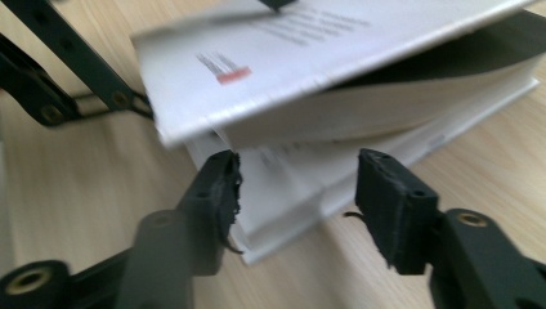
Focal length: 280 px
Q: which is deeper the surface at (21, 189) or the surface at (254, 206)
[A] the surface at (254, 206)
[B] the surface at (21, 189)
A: [B]
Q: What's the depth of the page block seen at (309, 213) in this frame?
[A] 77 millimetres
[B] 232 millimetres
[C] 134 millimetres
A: [C]
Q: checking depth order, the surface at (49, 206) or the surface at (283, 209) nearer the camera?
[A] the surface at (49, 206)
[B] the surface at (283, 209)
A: [B]
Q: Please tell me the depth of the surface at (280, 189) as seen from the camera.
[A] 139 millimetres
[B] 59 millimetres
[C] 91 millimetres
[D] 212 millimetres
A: [A]
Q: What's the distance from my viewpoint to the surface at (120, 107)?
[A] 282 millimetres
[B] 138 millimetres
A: [B]
